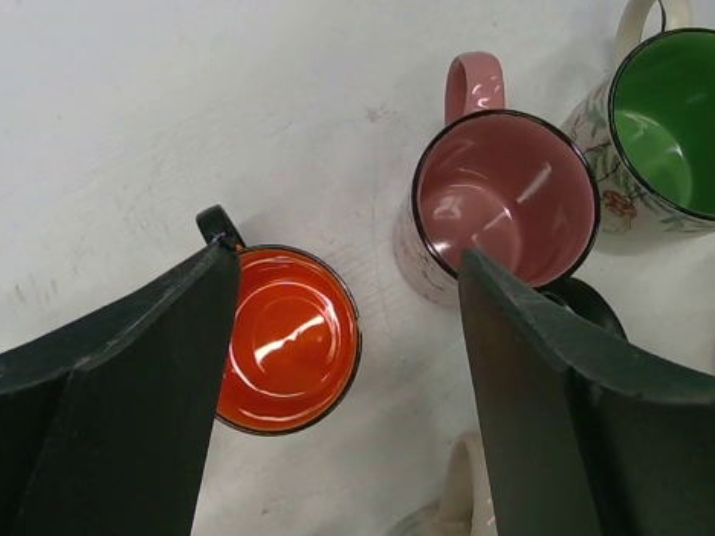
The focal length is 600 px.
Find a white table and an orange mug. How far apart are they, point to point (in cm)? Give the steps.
White table: at (262, 16), depth ≈ 42.0 cm
Orange mug: at (278, 336), depth ≈ 36.1 cm
Offset in the image plane ≈ 21.1 cm
Depth offset = 42.0 - 36.1 = 5.9 cm
Straight-line distance = √(offset in the image plane² + depth offset²) = √(21.1² + 5.9²) = 21.9 cm
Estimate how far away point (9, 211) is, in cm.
38.1
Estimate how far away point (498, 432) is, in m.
0.105
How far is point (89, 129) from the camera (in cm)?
39.6
